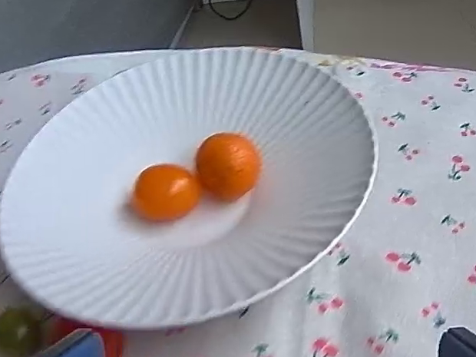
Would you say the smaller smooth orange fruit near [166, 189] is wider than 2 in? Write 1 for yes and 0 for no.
0
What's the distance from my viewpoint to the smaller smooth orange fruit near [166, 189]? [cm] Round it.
30 cm, roughly.
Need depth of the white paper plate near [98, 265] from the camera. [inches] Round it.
Roughly 11 in.
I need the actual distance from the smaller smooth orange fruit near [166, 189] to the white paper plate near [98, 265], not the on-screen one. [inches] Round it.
They're about 2 in apart.
